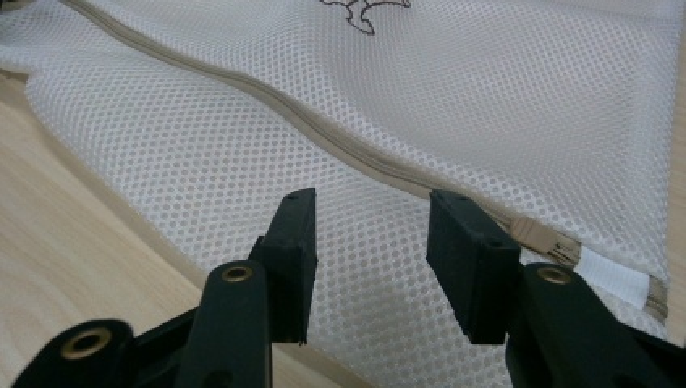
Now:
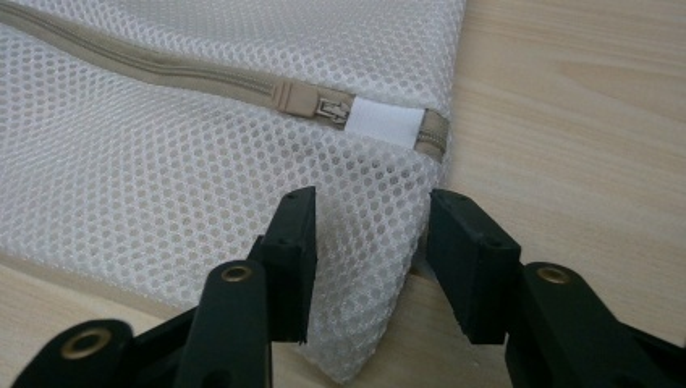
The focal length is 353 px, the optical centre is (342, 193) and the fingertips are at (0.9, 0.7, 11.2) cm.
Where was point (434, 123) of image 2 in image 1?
[658, 291]
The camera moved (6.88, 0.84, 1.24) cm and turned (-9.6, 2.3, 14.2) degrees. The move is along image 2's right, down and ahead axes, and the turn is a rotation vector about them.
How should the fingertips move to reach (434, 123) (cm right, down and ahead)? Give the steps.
Match in image 1: (658, 291)
Lens distortion: small
Corrected for the turn = (658, 291) rotated by (9.6, -2.3, -14.2) degrees = (636, 154)
Parallax in x = 636 - 434 = 202 px
Pixels from centre = 636 - 342 = 294 px
Depth = (focal length * move right - pixels from centre * move ahead) / parallax = (353 * 6.88 - 294 * 1.24) / 202 = (2428.64 - 364.56) / 202 = 2064.08 / 202 = 10.2 cm
Right of the camera = (x - centre x) * depth / focal length = (434 - 342) * 10.2 / 353 = 2.7 cm
Down from the camera = (y - centre y) * depth / focal length = (123 - 193) * 10.2 / 353 = -2.0 cm
From the fingertips = (right, down, depth) - fingertips = (2.7, -2.0, 10.2) - (0.9, 0.7, 11.2) = (1.8, -2.7, -1.0) cm
Would closing now pinch that exact spot? no
